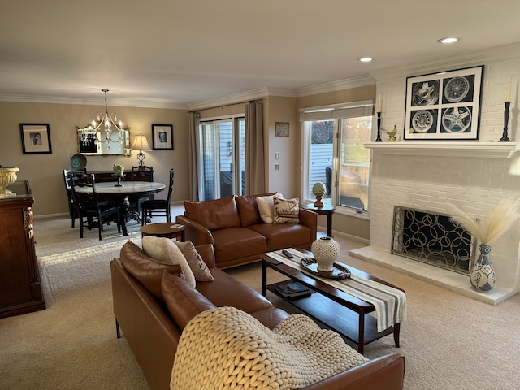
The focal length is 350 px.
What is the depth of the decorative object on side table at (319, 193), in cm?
464.1
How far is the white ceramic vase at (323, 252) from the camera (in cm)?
281.2
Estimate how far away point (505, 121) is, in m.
3.38
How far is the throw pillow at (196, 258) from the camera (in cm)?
262.3
